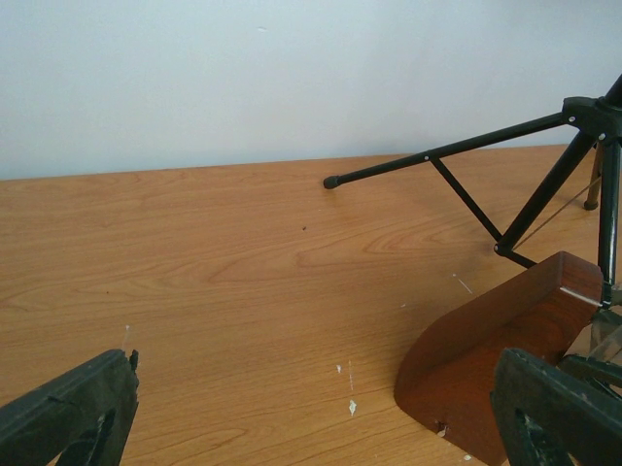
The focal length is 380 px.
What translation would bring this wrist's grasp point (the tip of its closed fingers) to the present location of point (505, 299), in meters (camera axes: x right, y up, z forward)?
(0.138, -0.011, 0.170)

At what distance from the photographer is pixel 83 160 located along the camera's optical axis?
0.516 m

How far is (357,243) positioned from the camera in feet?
1.639

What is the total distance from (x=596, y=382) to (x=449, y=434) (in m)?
0.148

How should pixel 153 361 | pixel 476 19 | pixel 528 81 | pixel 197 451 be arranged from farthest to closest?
pixel 528 81, pixel 476 19, pixel 153 361, pixel 197 451

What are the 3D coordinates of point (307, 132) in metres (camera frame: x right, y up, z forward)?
(0.000, 0.156, 0.584)

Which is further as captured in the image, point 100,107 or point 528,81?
point 528,81

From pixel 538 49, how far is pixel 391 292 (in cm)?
46.3

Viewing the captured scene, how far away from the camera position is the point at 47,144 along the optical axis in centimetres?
48.7

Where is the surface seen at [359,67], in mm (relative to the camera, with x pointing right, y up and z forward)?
(71, 232, 528)

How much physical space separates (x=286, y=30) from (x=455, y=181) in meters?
0.281

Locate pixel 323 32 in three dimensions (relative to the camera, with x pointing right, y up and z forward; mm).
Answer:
(19, 255, 478)

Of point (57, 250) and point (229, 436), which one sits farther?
point (57, 250)

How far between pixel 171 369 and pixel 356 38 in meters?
0.452

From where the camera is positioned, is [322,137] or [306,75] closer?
[306,75]

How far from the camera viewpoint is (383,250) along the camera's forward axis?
1.632 ft

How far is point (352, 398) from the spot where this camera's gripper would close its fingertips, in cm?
29.4

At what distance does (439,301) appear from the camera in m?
0.452

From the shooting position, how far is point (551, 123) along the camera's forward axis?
0.373 meters

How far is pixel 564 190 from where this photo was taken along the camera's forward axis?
649 millimetres

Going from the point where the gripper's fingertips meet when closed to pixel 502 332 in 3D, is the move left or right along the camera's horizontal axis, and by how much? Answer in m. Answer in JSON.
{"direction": "right", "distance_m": 0.130}

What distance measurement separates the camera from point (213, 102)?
50.7cm

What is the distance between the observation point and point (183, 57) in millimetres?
456

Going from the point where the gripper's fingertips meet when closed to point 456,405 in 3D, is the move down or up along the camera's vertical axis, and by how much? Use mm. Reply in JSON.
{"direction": "down", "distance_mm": 106}

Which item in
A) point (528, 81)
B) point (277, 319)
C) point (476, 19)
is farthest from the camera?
point (528, 81)

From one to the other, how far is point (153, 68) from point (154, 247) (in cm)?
21.6

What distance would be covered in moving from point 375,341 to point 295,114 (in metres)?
0.337
